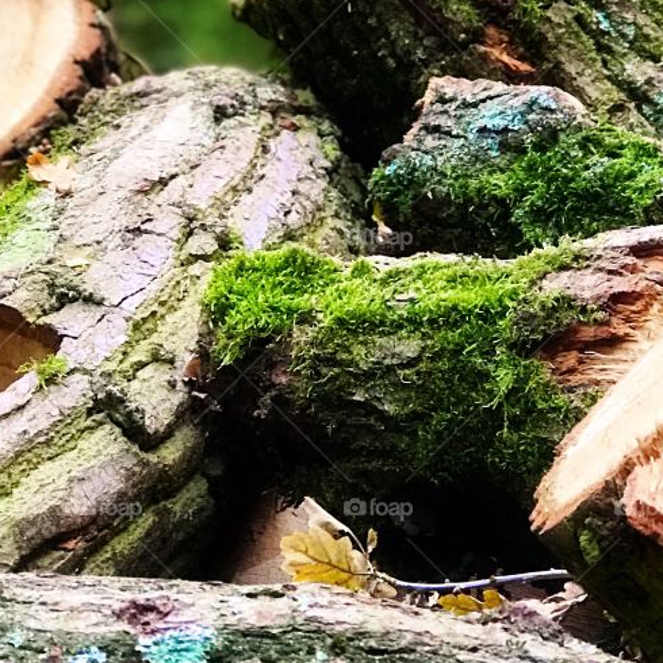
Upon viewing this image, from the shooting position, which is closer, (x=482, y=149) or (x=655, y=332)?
(x=655, y=332)

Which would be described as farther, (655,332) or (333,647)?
(655,332)

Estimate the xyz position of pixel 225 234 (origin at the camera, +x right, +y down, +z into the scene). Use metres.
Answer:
(-0.25, -0.23, 3.36)

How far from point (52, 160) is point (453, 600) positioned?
1721 mm

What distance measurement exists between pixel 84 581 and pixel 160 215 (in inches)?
48.5

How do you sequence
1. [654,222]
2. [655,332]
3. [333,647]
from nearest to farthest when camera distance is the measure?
1. [333,647]
2. [655,332]
3. [654,222]

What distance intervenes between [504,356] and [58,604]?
0.99 meters

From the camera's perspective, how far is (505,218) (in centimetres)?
336

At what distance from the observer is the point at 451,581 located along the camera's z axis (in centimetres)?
306

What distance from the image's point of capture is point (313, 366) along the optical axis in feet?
9.55

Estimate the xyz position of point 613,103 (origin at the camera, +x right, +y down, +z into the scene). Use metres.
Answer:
(0.71, -0.57, 3.54)

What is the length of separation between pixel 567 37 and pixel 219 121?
3.07 ft

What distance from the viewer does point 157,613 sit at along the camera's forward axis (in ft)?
7.18

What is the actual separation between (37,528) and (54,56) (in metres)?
1.71

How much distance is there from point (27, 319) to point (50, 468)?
44cm

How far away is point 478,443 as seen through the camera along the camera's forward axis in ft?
9.29

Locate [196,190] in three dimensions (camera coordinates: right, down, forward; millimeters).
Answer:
(-329, -346, 3477)

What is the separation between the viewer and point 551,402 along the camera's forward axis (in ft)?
8.92

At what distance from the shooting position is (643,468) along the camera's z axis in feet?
7.20

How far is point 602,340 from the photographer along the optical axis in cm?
269

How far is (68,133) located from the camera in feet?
12.8

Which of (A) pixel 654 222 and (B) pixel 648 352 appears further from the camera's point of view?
(A) pixel 654 222

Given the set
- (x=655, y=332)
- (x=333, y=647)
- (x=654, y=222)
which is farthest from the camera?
(x=654, y=222)
